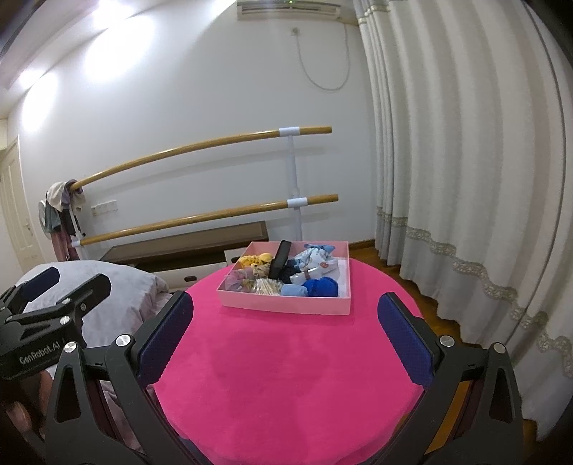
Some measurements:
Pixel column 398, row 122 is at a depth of 46.1 inches.
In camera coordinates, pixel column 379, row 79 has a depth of 45.9 inches.
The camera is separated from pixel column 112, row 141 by 50.4 inches.
